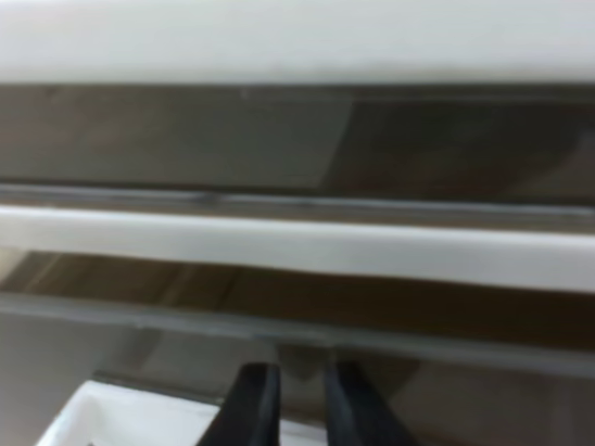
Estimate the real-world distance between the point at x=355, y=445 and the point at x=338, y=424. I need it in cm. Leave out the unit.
1.0
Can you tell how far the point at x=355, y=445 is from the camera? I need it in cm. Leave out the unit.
8.7
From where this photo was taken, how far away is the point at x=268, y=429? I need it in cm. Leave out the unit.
9.6
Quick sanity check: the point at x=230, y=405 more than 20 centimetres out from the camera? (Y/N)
N
